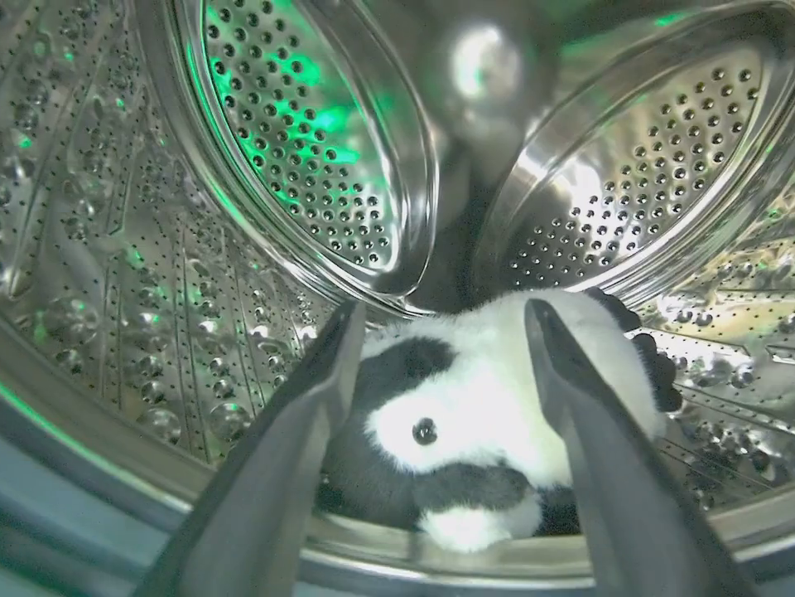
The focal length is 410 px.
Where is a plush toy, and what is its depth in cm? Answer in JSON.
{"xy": [489, 398], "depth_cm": 21.5}
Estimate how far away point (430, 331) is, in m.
0.239
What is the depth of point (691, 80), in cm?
33.9
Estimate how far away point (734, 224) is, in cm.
35.1
